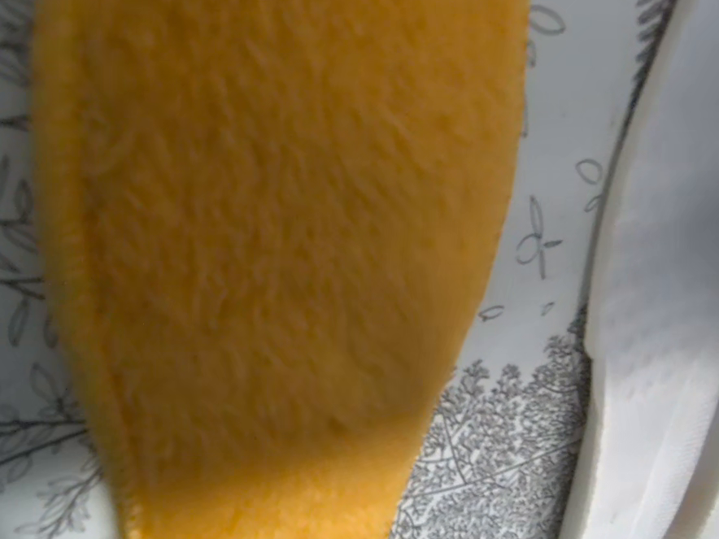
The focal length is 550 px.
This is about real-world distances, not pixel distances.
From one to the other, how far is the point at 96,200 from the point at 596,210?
0.11m

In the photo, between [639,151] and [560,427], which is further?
[560,427]

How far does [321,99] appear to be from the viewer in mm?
79

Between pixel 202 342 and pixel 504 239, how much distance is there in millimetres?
69

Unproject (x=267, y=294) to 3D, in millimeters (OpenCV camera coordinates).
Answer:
(-14, 4, 82)

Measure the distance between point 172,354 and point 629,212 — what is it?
0.11m

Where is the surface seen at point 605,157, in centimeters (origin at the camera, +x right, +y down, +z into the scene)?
(5.3, -2.2, 13.1)

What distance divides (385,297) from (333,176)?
0.88 inches

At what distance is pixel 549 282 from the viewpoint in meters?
0.14

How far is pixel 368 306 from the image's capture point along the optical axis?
0.308 feet

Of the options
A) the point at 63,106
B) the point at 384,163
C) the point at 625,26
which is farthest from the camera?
the point at 625,26

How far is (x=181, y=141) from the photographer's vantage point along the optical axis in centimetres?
7.0

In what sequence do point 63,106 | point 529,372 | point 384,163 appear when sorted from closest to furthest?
point 63,106, point 384,163, point 529,372

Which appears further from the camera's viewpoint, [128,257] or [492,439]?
[492,439]

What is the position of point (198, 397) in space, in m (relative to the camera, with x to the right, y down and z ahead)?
(-0.025, 0.019, 0.081)

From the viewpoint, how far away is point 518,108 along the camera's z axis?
0.334 feet

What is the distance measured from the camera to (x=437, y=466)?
0.442 feet

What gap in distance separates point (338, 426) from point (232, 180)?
4.7cm

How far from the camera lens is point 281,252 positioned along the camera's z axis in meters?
0.08

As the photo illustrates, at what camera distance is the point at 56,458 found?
0.255ft

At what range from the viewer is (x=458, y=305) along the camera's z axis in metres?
0.11

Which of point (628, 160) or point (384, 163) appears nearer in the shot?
point (384, 163)
